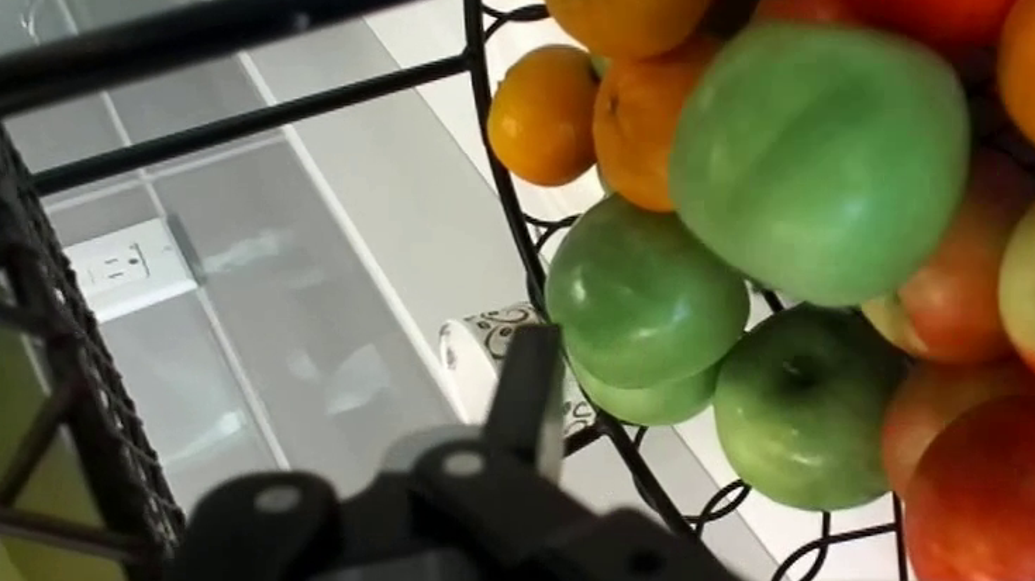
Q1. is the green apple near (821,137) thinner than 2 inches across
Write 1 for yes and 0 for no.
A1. 0

